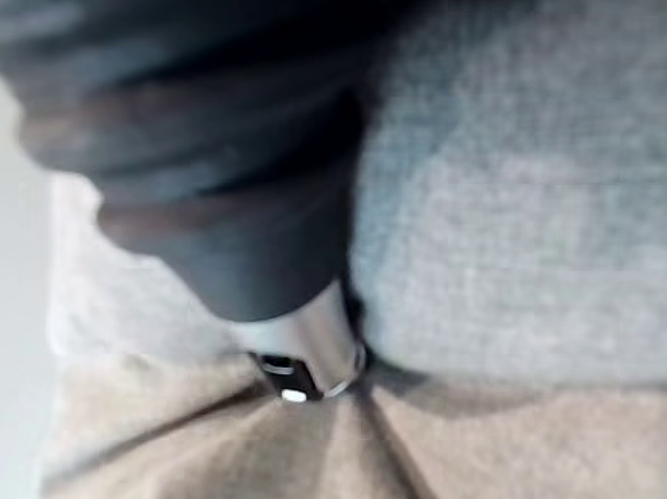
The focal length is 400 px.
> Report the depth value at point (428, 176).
Approximately 6.2 cm.
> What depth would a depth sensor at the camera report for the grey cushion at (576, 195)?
Approximately 5.6 cm.
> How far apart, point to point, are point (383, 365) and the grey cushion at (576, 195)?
Approximately 5.3 cm.
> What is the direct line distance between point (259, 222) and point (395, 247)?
Approximately 2.4 cm.
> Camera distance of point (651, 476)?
Approximately 6.4 cm.
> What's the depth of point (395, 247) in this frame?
Approximately 6.9 cm.
